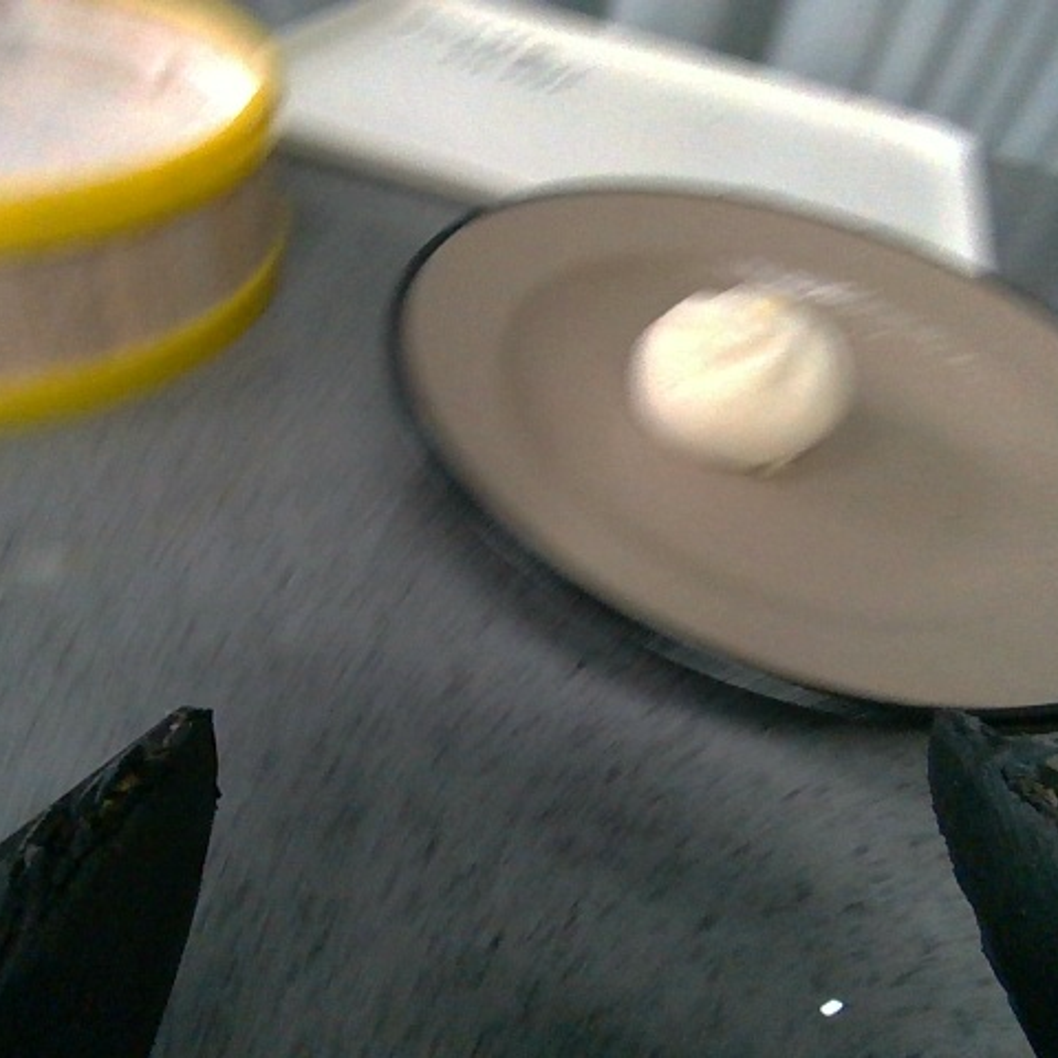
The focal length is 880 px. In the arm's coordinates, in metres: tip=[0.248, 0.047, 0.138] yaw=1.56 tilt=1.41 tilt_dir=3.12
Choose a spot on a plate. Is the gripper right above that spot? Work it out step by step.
Plate: at (973, 549)
Spot straight below the gripper: (486, 1030)
Gap right in the picture ≈ 0.125 m
Gap up in the picture ≈ 0.112 m
Picture right, in the arm's axes = (cos(yaw), sin(yaw)) = (cos(1.56), sin(1.56)) = (0.011, 1.000)
Picture up, in the arm's axes = (-sin(yaw), cos(yaw)) = (-1.000, 0.011)
Move = gap right * picture right + gap up * picture up = 0.125 * (0.011, 1.000) + 0.112 * (-1.000, 0.011) = (-0.111, 0.126) m
Target = tip + move = (0.248, 0.047) + (-0.111, 0.126) = (0.137, 0.173) m
Distance to move = sqrt((-0.111)^2 + 0.126^2) = 0.168 m
Lined up (within 0.02 m)? 0.168 >= 0.02, so no
